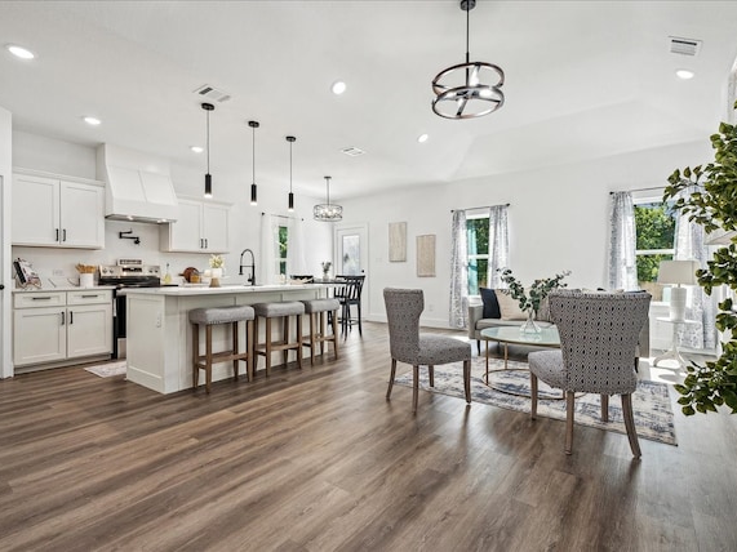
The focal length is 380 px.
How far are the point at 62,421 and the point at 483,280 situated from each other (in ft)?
21.1

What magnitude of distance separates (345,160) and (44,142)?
419 cm

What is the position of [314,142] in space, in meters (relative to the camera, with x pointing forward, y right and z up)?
(5.56, -0.81, 1.97)

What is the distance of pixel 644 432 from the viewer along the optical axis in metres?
2.69

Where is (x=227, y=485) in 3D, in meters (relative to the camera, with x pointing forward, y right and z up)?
(2.01, -0.75, -1.12)

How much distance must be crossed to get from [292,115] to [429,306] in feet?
15.5

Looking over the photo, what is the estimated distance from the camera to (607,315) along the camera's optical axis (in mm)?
2333

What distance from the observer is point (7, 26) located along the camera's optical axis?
9.51ft

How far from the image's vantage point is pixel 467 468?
7.21 feet

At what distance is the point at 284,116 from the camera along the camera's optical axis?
184 inches

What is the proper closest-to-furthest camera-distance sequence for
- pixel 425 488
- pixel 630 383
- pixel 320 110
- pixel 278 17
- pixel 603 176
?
pixel 425 488 → pixel 630 383 → pixel 278 17 → pixel 320 110 → pixel 603 176

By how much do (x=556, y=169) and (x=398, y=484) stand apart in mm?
6041

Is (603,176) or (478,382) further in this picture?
(603,176)

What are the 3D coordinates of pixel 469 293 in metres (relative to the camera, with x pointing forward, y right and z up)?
(7.45, 1.98, -0.34)

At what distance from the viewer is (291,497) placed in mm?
1911

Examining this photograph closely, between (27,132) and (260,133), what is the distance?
2.95m

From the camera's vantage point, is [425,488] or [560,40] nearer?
[425,488]

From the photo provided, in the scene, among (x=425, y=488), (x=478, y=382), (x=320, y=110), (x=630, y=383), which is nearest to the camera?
(x=425, y=488)

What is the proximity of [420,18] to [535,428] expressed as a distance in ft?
11.7

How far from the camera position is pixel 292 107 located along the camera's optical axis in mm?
4493

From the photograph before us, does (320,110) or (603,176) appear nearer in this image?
(320,110)

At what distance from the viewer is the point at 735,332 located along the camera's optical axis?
3.66ft

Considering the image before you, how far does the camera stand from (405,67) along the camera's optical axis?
419 centimetres
